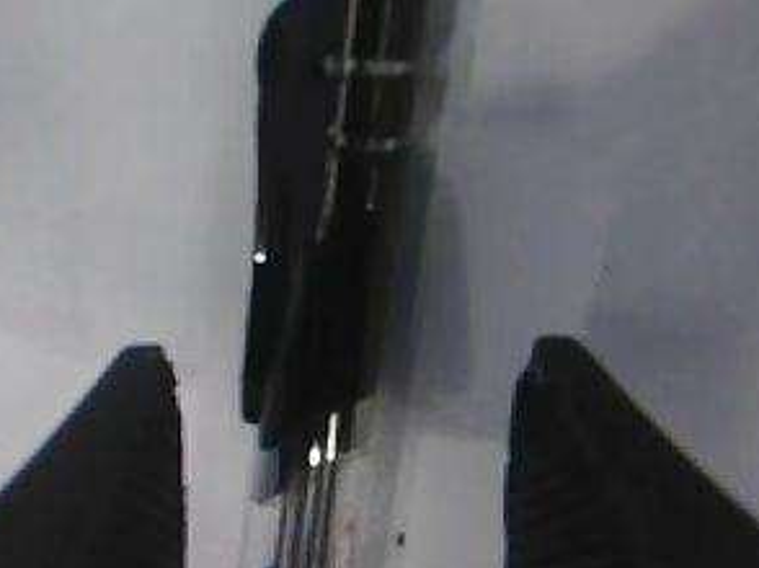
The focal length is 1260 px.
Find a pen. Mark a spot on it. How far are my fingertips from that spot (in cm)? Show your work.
Where the fingertips would meet: pixel (336, 379), depth ≈ 12.1 cm
Pen: pixel (339, 45), depth ≈ 12.1 cm
Forward = object depth − fingertip depth = 12.1 − 12.1 = 0.0 cm
Right of the fingertips ≈ 0.0 cm
Down from the fingertips ≈ -3.2 cm
Total distance = √(forward² + right² + down²) = √(0.0² + 0.0² + (-3.2)²) = 3.2 cm
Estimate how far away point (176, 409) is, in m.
0.110
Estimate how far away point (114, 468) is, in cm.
9.2
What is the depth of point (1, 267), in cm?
14.2
